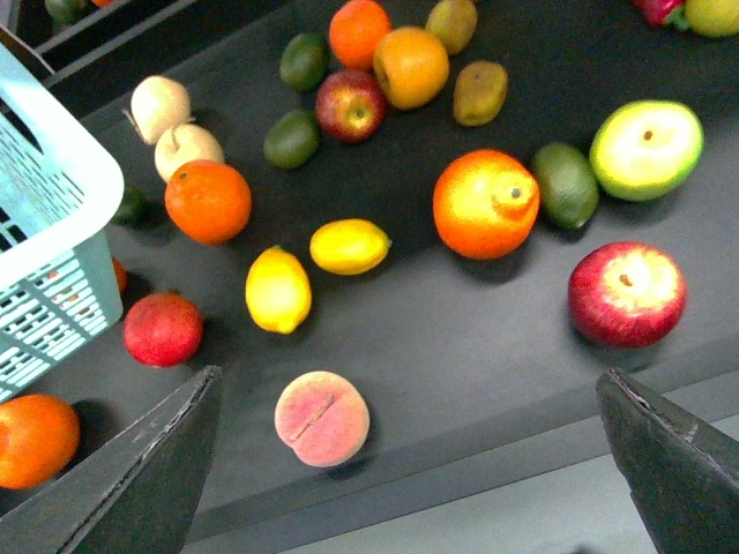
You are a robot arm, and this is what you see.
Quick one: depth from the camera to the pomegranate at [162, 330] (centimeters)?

45.4 centimeters

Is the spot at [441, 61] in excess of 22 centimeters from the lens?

yes

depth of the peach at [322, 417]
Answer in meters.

0.371 meters

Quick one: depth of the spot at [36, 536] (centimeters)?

5.7 centimeters

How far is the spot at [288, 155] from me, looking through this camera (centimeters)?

51.9 centimeters

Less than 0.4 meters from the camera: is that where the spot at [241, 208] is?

no

